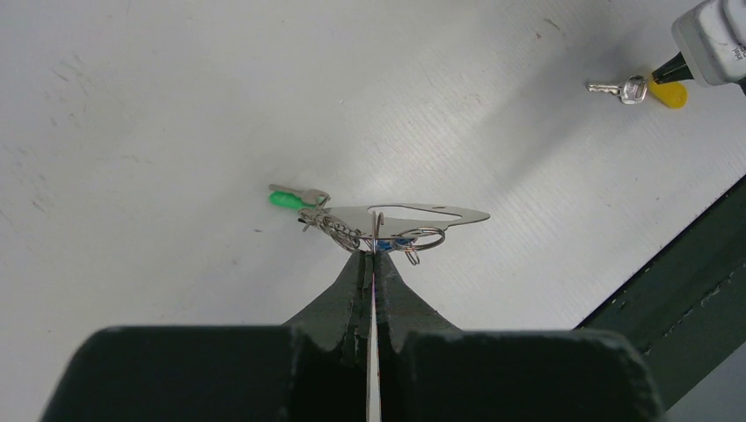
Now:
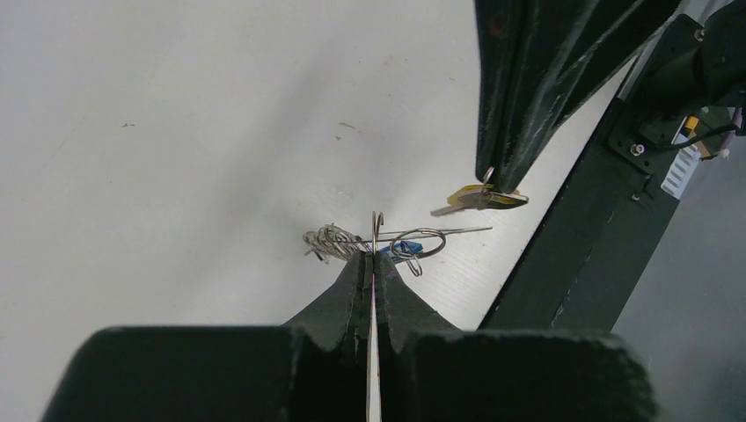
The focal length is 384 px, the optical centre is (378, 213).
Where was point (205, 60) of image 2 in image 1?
out of view
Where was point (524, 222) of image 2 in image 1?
[710, 186]
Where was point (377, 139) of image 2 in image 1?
[580, 48]
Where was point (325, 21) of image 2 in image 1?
out of view
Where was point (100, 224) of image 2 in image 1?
[263, 66]
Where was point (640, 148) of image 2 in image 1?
out of view
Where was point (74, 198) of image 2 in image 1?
[241, 29]
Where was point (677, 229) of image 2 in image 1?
out of view
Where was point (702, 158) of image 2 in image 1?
out of view
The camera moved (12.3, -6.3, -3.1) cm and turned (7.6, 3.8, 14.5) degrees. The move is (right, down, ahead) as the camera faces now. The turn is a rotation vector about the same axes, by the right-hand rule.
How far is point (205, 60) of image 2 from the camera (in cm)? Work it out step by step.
In image 1: out of view, so can't triangulate
Estimated depth ≈ 38.6 cm
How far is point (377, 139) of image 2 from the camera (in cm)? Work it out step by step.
In image 1: (580, 48)
Lens distortion: small
Without the rotation = (580, 48) rotated by (-7.6, -3.8, -14.5) degrees = (502, 71)
Shift in x = 502 - 377 = 125 px
Pixels from centre = 502 - 378 = 124 px
Depth = (focal length * move right - pixels from centre * move ahead) / shift = (384 * 12.3 - 124 * (-3.1)) / 125 = (4723.2 - (-384.4)) / 125 = 5107.6 / 125 = 40.9 cm
